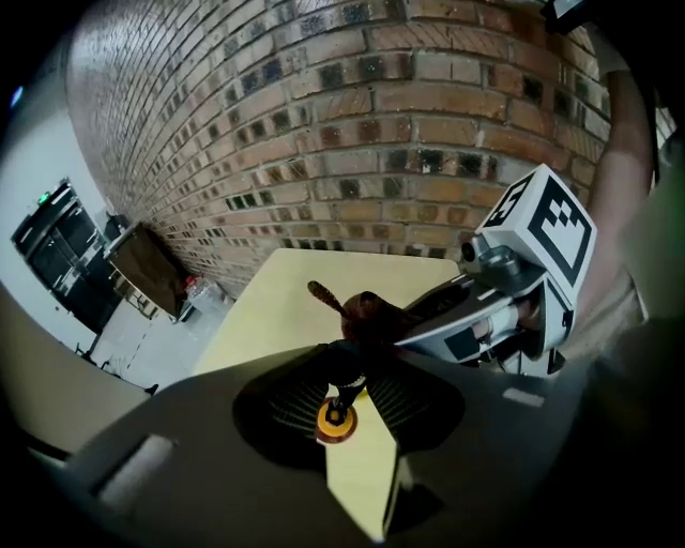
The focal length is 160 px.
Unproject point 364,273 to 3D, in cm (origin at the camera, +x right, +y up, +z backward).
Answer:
(5.2, -1.0, -43.4)

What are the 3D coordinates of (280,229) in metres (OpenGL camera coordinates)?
(-0.220, 0.137, -0.523)

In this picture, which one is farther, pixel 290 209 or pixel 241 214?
pixel 241 214

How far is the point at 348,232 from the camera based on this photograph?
45.9 cm

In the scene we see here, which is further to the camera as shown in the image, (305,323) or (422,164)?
(305,323)

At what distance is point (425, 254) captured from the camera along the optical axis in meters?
0.435

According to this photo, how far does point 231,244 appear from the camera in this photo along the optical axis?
68.5cm

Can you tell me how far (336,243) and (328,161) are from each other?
24.2cm

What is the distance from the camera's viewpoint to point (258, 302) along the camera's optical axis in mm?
416

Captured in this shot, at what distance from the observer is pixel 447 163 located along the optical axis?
10.01 inches

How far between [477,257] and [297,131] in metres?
0.403

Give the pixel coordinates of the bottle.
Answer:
(336, 414)

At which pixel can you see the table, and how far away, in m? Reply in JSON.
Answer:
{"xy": [284, 304], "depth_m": 0.399}

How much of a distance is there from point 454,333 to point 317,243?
0.485 metres

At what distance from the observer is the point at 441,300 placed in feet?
0.462

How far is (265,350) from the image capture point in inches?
12.44

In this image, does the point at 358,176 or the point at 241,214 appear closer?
the point at 358,176

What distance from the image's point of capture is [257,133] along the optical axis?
0.295 m

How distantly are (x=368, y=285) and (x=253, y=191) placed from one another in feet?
1.463
